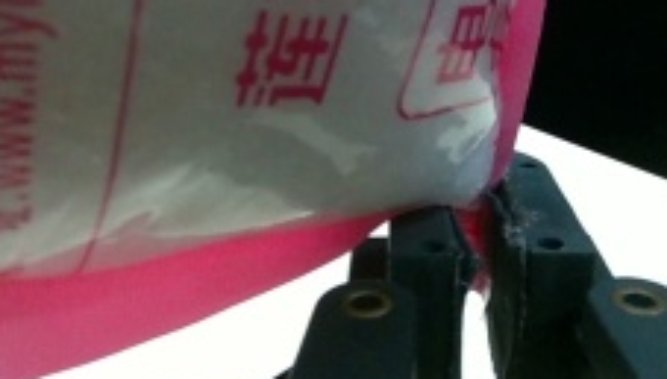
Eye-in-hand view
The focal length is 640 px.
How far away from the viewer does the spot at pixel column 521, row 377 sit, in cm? Around 8.0 cm.
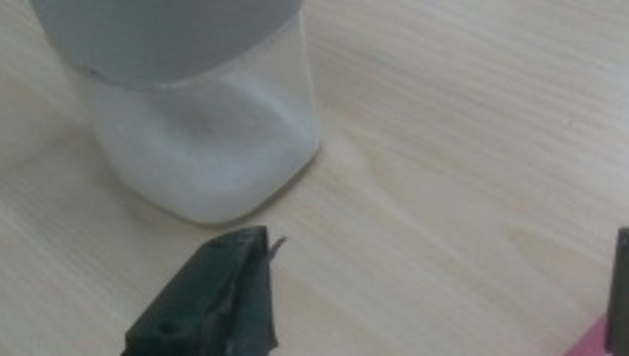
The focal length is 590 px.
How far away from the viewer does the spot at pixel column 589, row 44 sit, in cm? Around 29.5 cm.
